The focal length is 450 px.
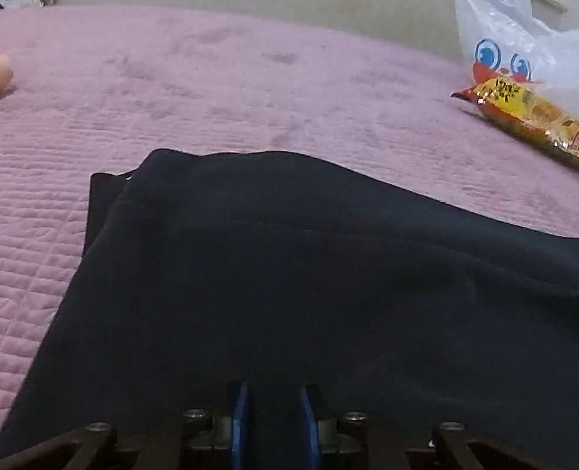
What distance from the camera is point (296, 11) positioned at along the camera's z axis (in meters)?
1.61

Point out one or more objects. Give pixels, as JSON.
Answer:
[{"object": "dark navy garment", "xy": [335, 296]}]

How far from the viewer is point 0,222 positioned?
9.85 inches

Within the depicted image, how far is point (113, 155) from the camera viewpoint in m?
0.34

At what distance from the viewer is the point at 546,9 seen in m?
1.64

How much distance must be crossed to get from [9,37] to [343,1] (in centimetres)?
134.2

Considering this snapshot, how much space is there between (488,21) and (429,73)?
20.8cm

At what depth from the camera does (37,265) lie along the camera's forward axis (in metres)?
0.23

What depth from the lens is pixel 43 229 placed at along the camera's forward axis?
25.2cm

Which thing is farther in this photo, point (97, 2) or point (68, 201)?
point (97, 2)

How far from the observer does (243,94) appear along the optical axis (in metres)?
0.50

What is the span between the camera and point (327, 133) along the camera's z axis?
44.5 centimetres

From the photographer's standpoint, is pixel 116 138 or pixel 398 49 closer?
pixel 116 138

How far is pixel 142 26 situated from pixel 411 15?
1302 millimetres

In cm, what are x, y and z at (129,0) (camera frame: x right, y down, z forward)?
(-61.9, -94.7, 150.9)

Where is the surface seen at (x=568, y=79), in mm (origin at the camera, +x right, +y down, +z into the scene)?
(542, -319, 708)

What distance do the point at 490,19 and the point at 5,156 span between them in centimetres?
93.3

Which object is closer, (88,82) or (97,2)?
(88,82)
